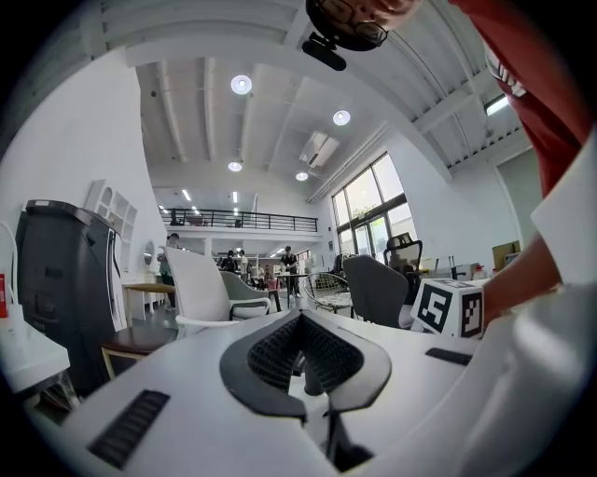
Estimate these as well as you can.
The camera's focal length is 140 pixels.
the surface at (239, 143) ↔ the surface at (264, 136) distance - 111.3 cm.
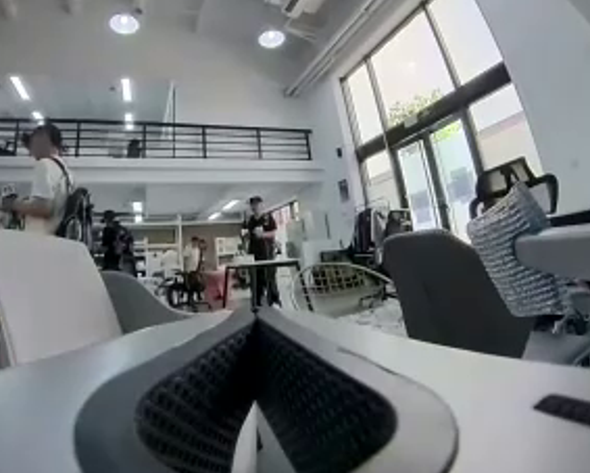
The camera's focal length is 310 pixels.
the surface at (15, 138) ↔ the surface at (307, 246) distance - 602.1 cm.
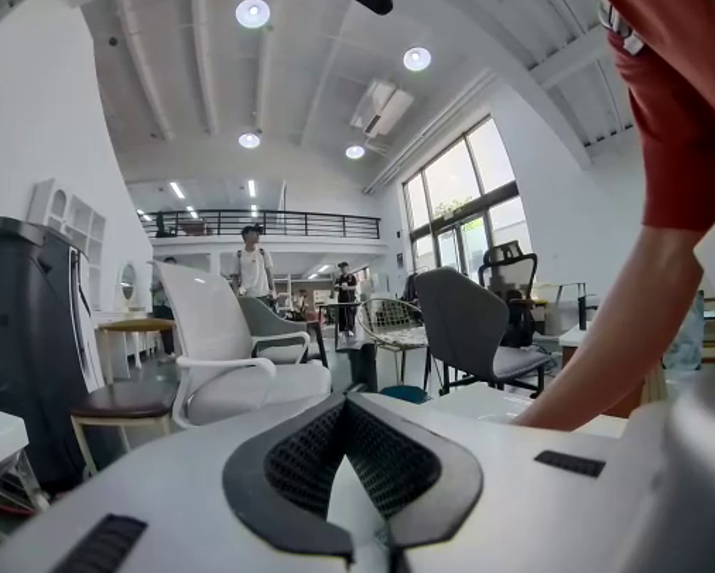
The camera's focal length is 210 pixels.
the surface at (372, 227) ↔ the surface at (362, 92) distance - 377.6 cm.
